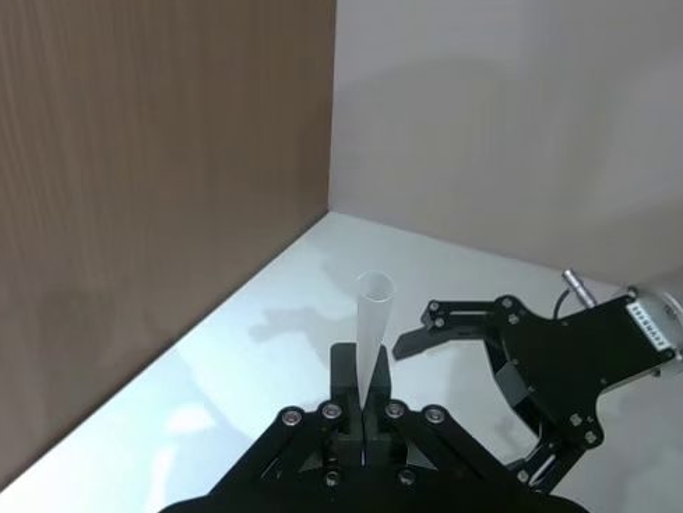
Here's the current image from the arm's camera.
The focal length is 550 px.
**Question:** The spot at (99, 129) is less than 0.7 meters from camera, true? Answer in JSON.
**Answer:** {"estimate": true}

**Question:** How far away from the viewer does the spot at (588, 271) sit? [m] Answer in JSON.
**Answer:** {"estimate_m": 0.768}

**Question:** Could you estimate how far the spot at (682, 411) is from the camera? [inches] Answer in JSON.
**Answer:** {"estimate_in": 22.3}

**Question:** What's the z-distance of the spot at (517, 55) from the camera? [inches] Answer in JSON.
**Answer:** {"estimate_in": 26.1}

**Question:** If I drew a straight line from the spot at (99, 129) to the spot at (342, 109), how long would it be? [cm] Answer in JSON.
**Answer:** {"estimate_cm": 43.4}

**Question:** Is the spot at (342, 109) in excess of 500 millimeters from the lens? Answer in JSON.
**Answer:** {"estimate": true}

